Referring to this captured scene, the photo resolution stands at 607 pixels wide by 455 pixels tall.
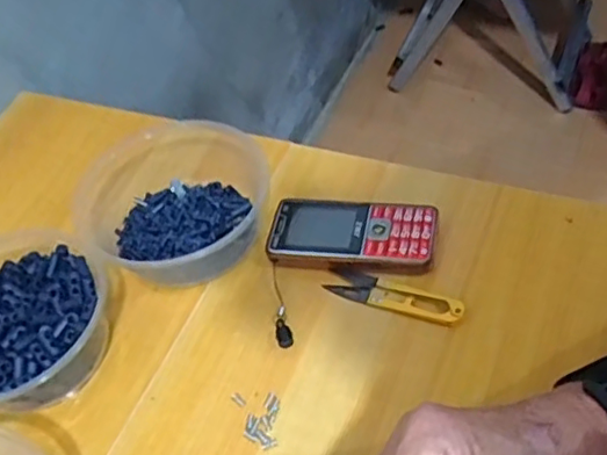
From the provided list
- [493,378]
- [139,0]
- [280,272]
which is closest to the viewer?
[493,378]

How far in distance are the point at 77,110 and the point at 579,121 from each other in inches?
37.75

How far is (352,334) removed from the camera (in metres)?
0.47

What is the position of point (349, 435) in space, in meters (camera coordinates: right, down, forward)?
(0.031, 0.134, 0.417)

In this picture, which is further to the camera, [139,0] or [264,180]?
[139,0]

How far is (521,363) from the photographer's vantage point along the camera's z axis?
17.01 inches

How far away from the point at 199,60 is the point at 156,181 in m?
0.44

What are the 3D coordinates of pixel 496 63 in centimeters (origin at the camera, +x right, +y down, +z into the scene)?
(42.4, -35.5, 145.2)

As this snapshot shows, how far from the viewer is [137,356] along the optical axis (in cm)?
49.4

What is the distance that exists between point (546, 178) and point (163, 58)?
69.8cm

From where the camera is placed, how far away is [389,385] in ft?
1.43

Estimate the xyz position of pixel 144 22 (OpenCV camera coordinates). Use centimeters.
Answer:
(-18.9, -24.7, 88.0)

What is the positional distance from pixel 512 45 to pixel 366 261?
3.764 ft

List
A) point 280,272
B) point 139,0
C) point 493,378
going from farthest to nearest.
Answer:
point 139,0 > point 280,272 > point 493,378

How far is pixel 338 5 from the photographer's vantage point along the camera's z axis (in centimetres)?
139.0

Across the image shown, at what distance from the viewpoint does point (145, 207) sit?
57.3 cm

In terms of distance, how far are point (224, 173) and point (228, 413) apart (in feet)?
0.73

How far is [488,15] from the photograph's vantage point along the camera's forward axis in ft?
4.92

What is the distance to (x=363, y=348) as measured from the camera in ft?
1.51

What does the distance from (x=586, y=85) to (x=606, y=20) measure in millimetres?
185

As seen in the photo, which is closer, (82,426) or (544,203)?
(82,426)

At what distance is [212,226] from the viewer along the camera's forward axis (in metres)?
0.54

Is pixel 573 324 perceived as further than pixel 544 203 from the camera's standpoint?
No
